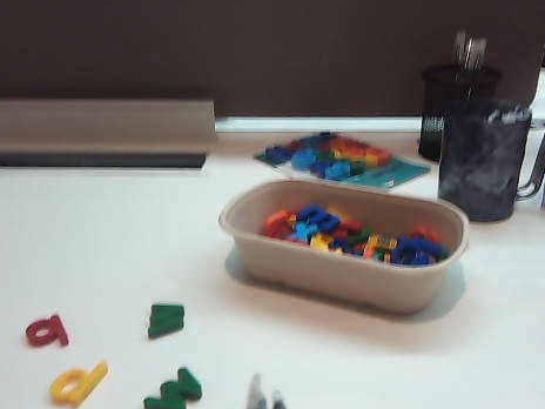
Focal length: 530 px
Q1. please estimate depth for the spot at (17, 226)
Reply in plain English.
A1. The spot at (17, 226) lies at roughly 52.5 cm from the camera.

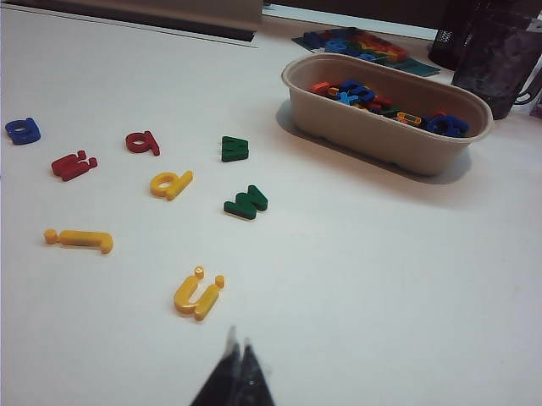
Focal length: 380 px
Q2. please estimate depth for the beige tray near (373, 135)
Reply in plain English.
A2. The beige tray near (373, 135) lies at roughly 32.7 cm from the camera.

